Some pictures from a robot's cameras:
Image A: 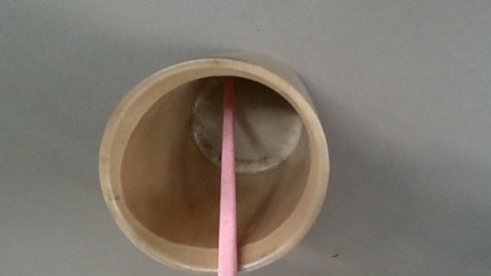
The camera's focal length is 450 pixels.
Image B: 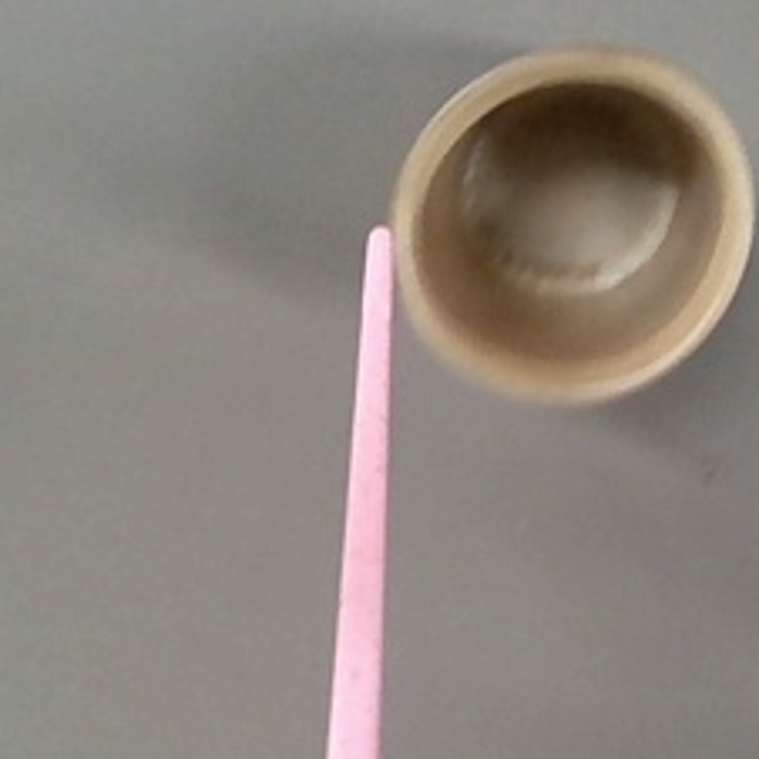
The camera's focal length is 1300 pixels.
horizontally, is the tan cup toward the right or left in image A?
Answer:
left
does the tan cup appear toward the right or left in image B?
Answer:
right
